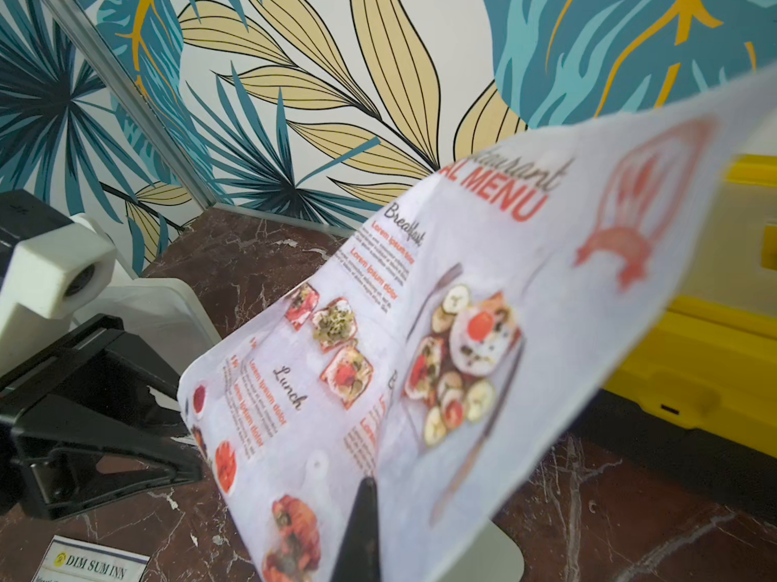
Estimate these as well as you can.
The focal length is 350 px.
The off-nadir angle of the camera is 43°.
